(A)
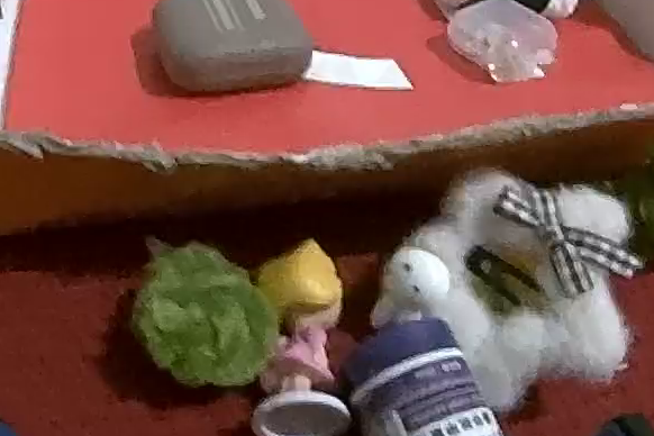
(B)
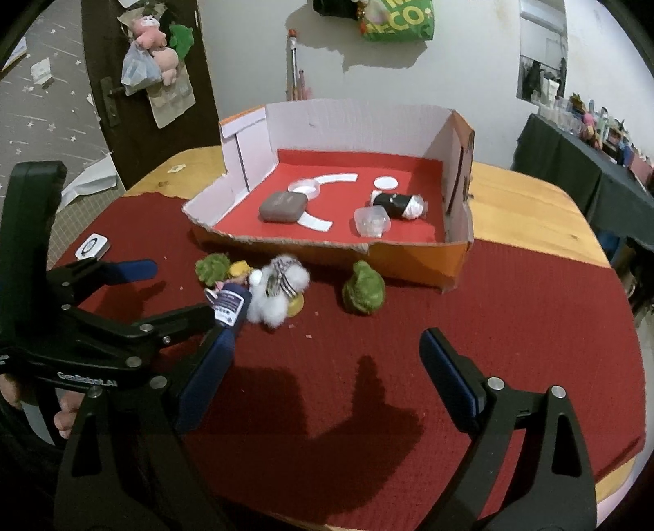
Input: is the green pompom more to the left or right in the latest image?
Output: Left.
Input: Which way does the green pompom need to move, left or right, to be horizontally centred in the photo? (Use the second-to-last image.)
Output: Right.
